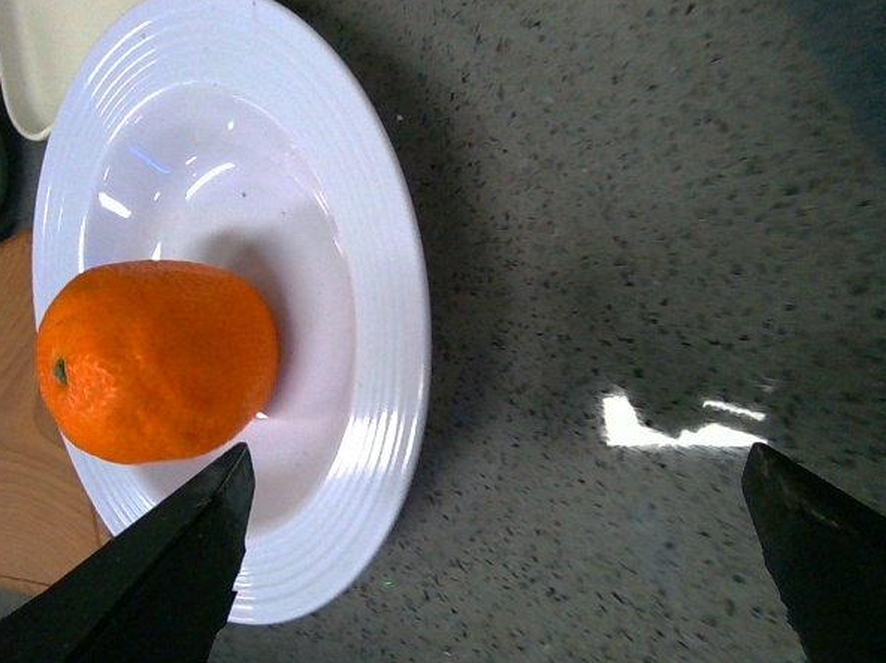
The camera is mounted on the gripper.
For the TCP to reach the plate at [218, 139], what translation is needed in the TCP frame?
left: 9.0 cm, then up: 1.9 cm, then forward: 15.0 cm
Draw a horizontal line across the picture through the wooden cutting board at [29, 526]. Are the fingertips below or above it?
above
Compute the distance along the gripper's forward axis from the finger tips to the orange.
7.0 cm
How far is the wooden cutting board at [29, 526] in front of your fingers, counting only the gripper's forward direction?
17.0 cm
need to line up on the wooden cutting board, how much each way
left: 25.4 cm, then down: 21.3 cm
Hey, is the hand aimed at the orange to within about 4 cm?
no
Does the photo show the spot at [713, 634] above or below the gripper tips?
below
